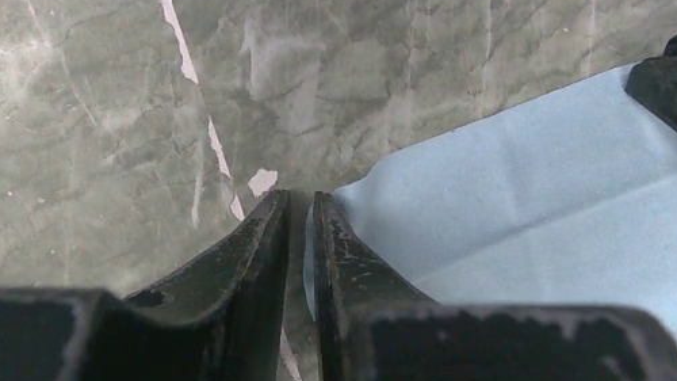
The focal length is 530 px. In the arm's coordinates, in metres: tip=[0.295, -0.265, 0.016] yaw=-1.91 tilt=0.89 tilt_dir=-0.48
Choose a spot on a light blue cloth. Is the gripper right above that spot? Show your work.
Light blue cloth: at (565, 198)
Spot straight below the gripper: (323, 204)
Gap right in the image ≈ 0.077 m
Gap up in the image ≈ 0.001 m
Image right, in the arm's axes = (cos(yaw), sin(yaw)) = (cos(-1.91), sin(-1.91)) = (-0.333, -0.943)
Image up, in the arm's axes = (-sin(yaw), cos(yaw)) = (0.943, -0.333)
Move = gap right × image right + gap up × image up = 0.077 × (-0.333, -0.943) + 0.001 × (0.943, -0.333) = (-0.025, -0.073) m
New position = tip + move = (0.295, -0.265) + (-0.025, -0.073) = (0.270, -0.338) m
Length of the move = √((-0.025)² + (-0.073)²) = 0.077 m
Lined up (within 0.02 m)? 0.077 ≥ 0.02, so no
